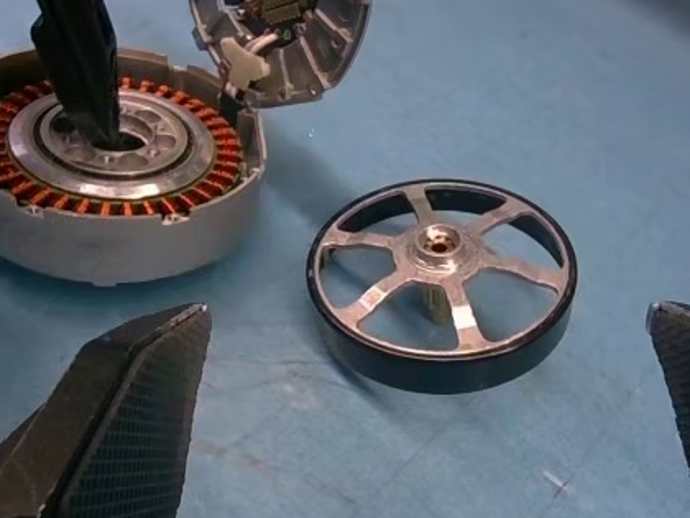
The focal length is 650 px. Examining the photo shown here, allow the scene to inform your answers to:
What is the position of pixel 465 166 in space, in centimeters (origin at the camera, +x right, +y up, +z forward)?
(5.2, 4.0, 27.6)

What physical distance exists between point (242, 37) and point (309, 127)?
60 mm

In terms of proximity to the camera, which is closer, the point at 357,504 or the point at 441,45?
the point at 357,504

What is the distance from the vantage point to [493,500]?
0.590ft

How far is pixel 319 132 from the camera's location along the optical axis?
0.891 feet

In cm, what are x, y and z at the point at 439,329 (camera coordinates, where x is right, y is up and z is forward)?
(3.1, -2.3, 21.3)

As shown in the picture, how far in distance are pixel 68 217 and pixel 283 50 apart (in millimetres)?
87

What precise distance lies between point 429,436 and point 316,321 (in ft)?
0.166

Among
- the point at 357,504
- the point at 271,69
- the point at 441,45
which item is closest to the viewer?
the point at 357,504

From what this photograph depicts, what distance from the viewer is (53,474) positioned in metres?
0.062

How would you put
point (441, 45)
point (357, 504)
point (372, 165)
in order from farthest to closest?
point (441, 45)
point (372, 165)
point (357, 504)

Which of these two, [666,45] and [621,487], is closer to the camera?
[621,487]

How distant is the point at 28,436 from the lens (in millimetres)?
66

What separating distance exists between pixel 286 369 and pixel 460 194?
8.5 centimetres

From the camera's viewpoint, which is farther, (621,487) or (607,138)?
(607,138)

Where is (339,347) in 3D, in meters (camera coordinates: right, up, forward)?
(-0.002, -0.026, 0.191)

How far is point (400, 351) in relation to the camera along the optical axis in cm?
17.7

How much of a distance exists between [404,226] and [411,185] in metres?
0.017

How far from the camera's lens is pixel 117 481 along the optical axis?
7.0 centimetres

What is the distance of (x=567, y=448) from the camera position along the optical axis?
0.195 metres

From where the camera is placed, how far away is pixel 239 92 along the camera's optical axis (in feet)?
0.738

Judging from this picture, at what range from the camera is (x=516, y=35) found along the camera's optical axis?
36.5 cm

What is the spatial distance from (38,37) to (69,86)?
0.63 inches
